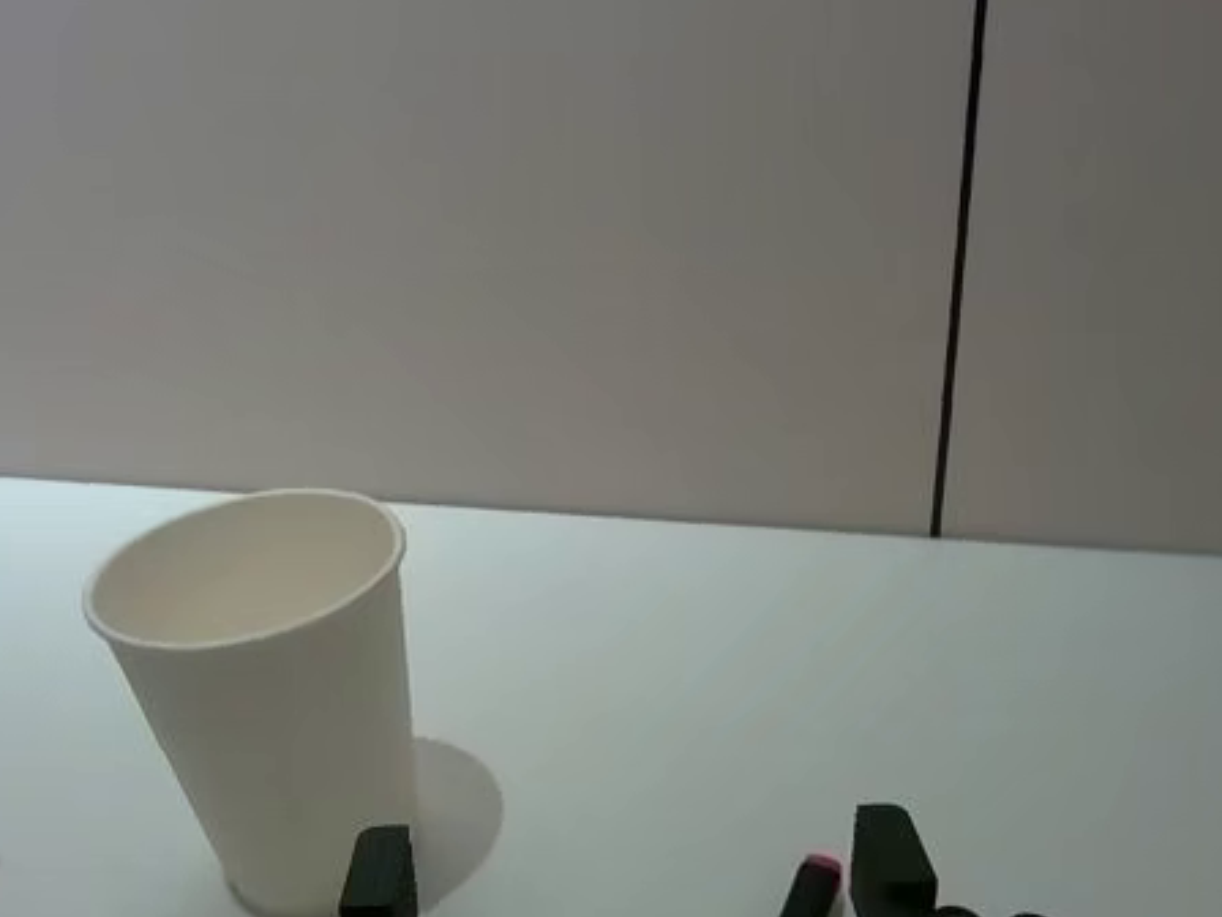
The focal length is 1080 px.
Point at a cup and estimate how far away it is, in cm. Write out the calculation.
Location: (271, 743)
Opposite edges: (170, 762), (402, 636)
Size in the image = sqrt((402 - 170)^2 + (762 - 636)^2) = 264 px
Real size: about 7.4 cm
Distance from the camera = focal length * real size / size in the image = 1080 * 7.4 / 264 = 30.3 cm
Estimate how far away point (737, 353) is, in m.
0.492
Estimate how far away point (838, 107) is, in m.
0.427
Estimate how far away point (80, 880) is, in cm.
36.3
